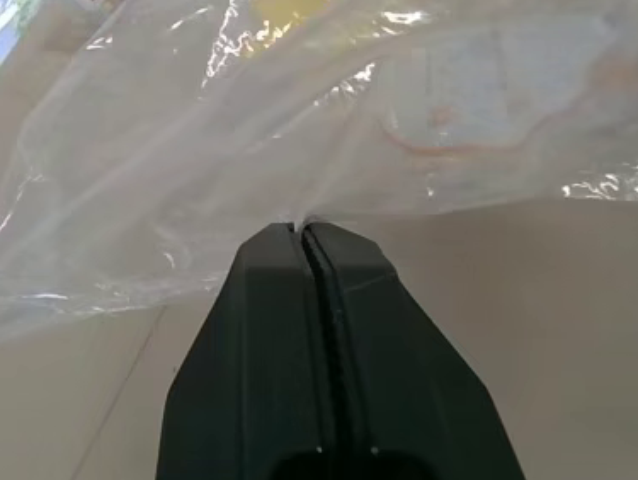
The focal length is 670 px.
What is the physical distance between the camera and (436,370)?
68mm

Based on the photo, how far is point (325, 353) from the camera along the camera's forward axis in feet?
0.226

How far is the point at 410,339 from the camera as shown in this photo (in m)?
0.070

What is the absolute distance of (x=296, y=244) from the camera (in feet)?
0.290

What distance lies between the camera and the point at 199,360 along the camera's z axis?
71mm

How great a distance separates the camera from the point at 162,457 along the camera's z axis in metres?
0.063

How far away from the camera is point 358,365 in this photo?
65 millimetres

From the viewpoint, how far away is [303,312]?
0.073 m
